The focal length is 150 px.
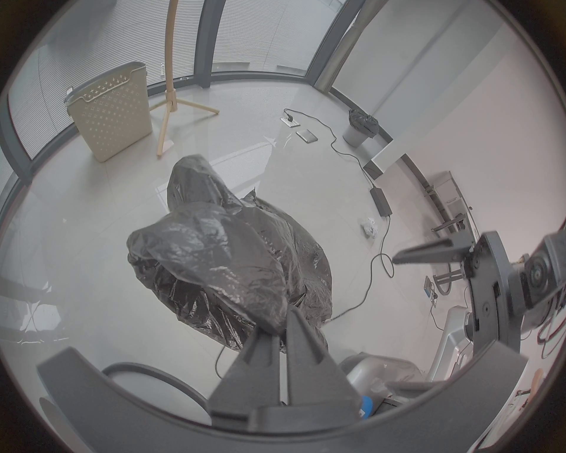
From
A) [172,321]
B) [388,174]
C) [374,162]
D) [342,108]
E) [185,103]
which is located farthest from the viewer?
[342,108]

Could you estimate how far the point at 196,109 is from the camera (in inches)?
28.15

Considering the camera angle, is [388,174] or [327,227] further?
[388,174]

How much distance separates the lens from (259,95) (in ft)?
3.279

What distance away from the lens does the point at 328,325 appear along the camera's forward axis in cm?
52.1

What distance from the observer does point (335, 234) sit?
698mm

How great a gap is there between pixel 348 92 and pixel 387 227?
1.937 meters

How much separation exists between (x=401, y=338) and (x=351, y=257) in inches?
23.94

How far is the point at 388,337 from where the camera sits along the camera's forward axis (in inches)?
23.02

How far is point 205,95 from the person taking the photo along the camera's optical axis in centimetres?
79.4

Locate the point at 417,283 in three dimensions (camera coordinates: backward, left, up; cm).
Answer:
(-81.3, -93.0, -39.2)

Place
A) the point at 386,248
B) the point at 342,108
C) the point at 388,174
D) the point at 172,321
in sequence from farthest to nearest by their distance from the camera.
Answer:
the point at 342,108 > the point at 388,174 > the point at 386,248 > the point at 172,321

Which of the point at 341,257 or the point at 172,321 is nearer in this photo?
the point at 172,321

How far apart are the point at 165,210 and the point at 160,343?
45.4 cm

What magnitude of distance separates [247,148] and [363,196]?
2.444ft

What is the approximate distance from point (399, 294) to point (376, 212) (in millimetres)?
525

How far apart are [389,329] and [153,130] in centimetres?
160.7

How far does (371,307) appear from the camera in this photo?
0.618 meters

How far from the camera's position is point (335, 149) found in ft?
3.311

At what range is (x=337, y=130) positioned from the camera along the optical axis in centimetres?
117.1

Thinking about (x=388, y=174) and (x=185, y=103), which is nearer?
(x=185, y=103)

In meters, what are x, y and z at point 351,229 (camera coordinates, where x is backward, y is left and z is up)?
(-0.751, -0.355, -0.017)

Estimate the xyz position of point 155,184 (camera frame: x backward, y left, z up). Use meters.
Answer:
(-0.488, 0.508, 0.168)
